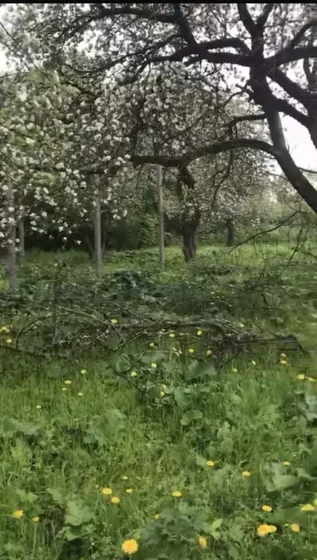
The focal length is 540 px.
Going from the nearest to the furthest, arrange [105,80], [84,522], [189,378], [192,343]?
[84,522] < [189,378] < [192,343] < [105,80]

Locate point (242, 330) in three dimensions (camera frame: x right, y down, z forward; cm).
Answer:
(80, 48, 512)

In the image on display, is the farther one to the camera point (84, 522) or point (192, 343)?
point (192, 343)

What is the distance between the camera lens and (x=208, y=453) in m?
3.00

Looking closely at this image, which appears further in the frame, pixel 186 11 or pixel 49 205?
pixel 49 205

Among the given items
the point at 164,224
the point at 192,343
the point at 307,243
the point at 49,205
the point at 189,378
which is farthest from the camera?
the point at 164,224

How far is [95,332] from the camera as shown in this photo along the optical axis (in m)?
4.93

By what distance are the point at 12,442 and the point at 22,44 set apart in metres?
5.47

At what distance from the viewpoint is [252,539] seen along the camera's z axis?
2.22 meters

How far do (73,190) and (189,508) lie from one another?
9.48m

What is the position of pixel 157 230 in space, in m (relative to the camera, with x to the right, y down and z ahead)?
(-0.06, -1.86, 20.39)

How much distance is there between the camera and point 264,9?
19.3 feet

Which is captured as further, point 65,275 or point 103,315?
point 65,275

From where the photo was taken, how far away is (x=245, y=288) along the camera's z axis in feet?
25.4

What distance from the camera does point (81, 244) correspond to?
18781 mm

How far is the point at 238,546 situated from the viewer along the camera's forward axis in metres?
2.16

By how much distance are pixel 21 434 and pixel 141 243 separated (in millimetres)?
17545

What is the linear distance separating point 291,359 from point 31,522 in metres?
2.95

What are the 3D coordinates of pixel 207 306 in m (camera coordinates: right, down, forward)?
(0.60, 0.33, 6.66)

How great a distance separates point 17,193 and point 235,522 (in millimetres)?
10482

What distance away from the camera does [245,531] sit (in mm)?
2270

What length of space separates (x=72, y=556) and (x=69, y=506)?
23 centimetres

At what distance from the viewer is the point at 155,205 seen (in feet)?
63.3
